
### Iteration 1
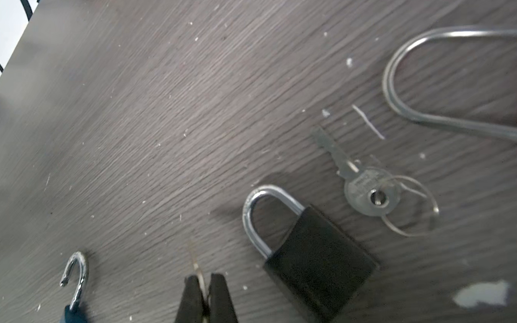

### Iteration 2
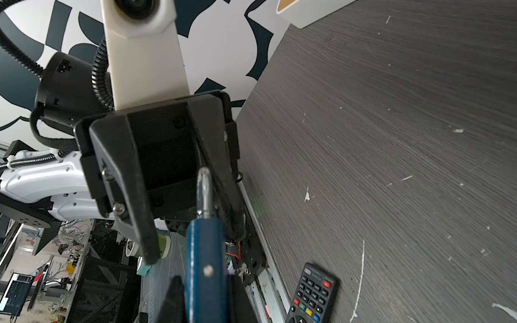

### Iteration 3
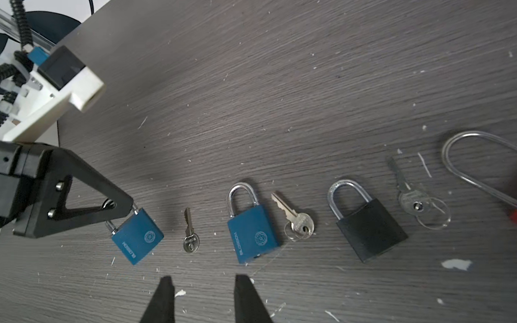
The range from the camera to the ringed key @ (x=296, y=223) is 219 millimeters.
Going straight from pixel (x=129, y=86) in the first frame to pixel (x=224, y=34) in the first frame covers 96 millimeters.
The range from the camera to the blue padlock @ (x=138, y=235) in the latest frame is 229 millimeters.
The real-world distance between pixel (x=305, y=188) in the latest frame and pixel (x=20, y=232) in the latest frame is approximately 228 millimeters.
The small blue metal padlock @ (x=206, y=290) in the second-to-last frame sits 73 millimeters from the camera.
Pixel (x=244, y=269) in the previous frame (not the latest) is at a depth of 433 millimeters.
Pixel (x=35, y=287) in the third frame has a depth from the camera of 355 millimeters.
